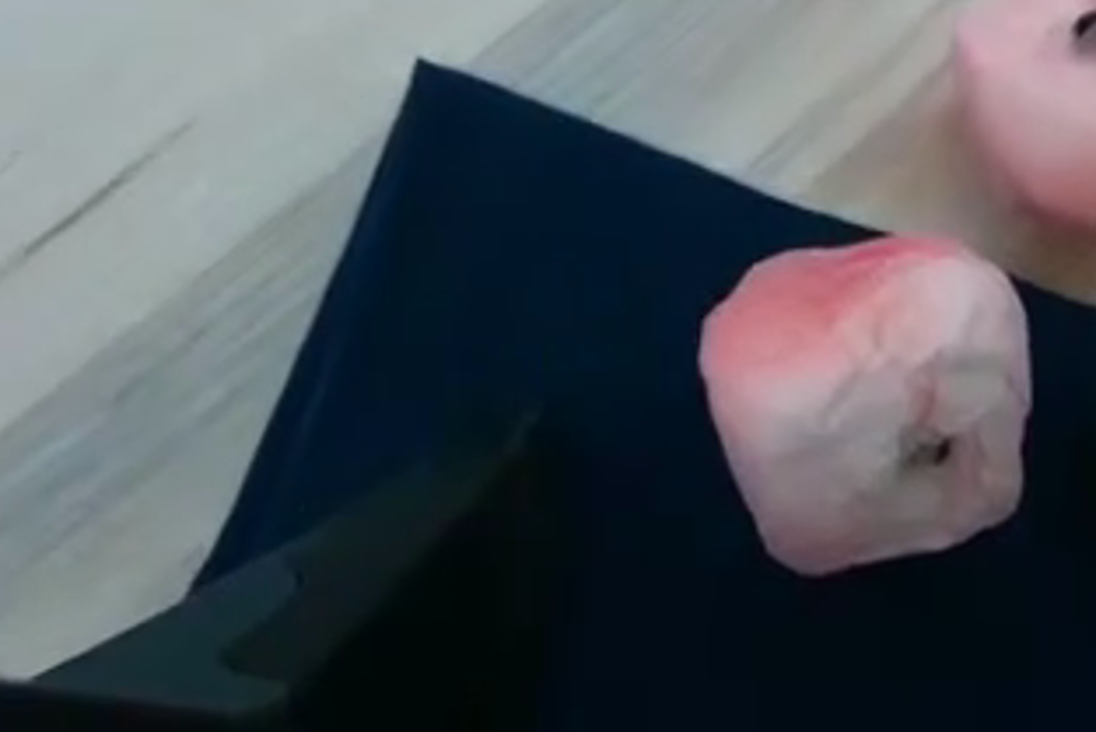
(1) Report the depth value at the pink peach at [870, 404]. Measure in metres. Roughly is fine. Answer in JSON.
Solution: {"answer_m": 0.09}
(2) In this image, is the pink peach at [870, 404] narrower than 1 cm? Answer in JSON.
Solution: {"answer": false}
